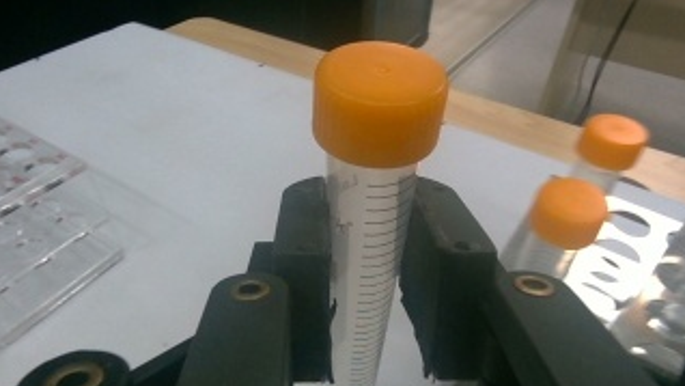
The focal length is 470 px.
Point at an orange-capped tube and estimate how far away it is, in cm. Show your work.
Pixel: (558, 229)
Opposite edges: (528, 213), (585, 247)
Size in pixels = √((585 − 528)² + (247 − 213)²) = 66 px
Real size ≈ 1.8 cm
Distance from the camera = focal length × real size / size in pixels = 470 × 1.8 / 66 = 12.8 cm
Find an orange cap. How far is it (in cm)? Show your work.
Pixel: (380, 91)
Opposite edges: (316, 101), (443, 108)
Size in pixels = √((443 − 316)² + (108 − 101)²) = 127 px
Real size ≈ 1.8 cm
Distance from the camera = focal length × real size / size in pixels = 470 × 1.8 / 127 = 6.7 cm
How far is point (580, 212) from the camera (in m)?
0.13
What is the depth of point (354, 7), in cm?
145.3
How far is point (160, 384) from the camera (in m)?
0.07
